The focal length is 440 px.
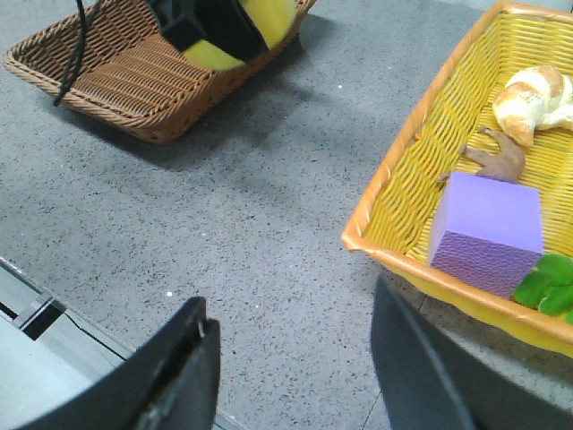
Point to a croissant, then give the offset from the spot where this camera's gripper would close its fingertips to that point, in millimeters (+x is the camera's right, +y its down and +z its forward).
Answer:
(537, 98), offset (234, -131, 298)

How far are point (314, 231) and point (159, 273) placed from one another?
0.138m

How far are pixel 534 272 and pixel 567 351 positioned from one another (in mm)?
60

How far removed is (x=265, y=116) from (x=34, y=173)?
0.826 feet

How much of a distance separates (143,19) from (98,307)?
0.426 m

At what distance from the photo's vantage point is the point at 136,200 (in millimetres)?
430

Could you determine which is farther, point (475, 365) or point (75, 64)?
point (75, 64)

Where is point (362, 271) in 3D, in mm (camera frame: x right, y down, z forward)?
(64, 55, 362)

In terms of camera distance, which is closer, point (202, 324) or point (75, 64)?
point (202, 324)

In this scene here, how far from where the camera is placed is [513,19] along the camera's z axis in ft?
1.583

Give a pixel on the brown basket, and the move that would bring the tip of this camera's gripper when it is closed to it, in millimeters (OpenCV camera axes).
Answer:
[135, 81], offset (-185, -183, 428)

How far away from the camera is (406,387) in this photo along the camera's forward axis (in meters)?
0.089

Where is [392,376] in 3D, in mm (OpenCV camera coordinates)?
(24, 38, 99)

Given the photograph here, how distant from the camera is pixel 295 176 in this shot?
0.440 metres

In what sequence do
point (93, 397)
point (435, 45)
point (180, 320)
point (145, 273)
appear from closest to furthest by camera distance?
point (93, 397), point (180, 320), point (145, 273), point (435, 45)

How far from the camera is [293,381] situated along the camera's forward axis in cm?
30.8

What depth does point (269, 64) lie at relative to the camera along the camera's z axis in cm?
57.3

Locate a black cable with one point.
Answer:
[76, 49]

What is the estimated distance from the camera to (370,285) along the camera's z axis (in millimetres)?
354

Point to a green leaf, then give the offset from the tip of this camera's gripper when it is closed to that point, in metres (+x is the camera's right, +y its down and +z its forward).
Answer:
(551, 282), offset (0.182, 0.022, 0.192)

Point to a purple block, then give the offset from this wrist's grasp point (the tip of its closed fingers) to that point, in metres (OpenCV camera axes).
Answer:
[488, 233], offset (0.130, -0.013, 0.173)

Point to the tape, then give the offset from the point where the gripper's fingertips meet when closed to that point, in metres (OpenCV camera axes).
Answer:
(269, 20), offset (-0.013, -0.171, 0.217)

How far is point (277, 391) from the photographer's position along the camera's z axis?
0.999 ft
